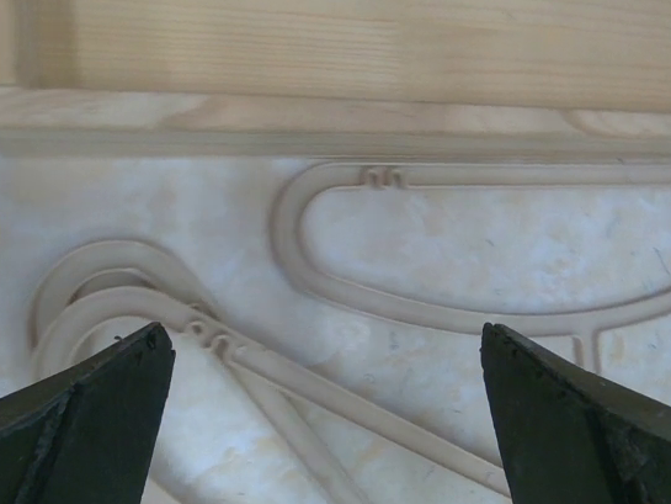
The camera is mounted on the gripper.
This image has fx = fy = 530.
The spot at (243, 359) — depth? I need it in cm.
approx. 27.7 cm

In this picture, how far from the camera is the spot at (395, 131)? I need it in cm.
approx. 26.0 cm

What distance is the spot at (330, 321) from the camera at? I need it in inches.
approx. 11.7 in

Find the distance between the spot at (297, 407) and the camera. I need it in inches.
approx. 11.3 in

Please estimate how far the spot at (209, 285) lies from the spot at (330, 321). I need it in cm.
approx. 6.9 cm

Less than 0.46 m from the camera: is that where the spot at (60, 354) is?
yes

